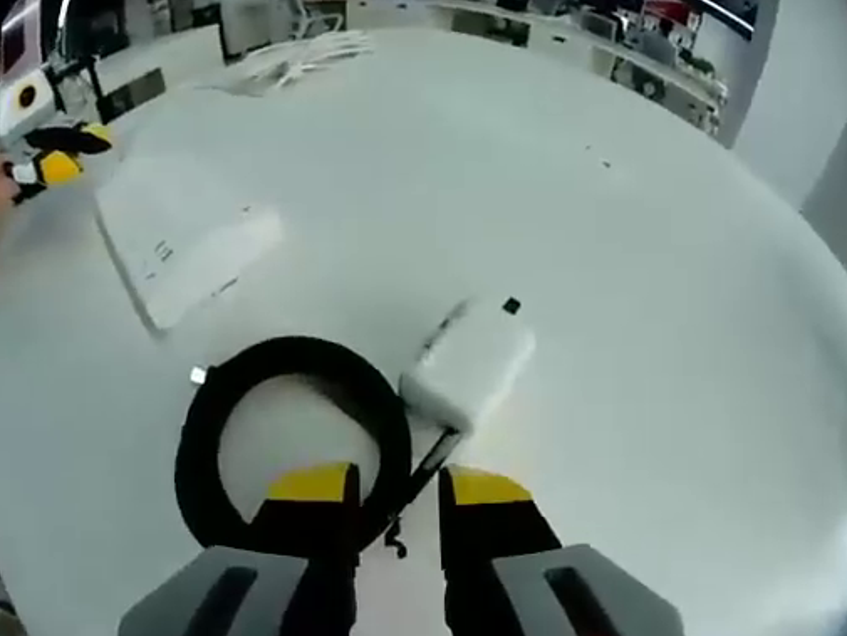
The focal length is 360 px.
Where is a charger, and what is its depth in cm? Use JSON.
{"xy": [467, 363], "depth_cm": 13.0}
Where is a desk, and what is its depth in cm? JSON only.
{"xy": [671, 250], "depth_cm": 24.4}
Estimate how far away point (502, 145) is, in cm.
32.2
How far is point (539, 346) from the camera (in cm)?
17.9
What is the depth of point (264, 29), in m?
2.865
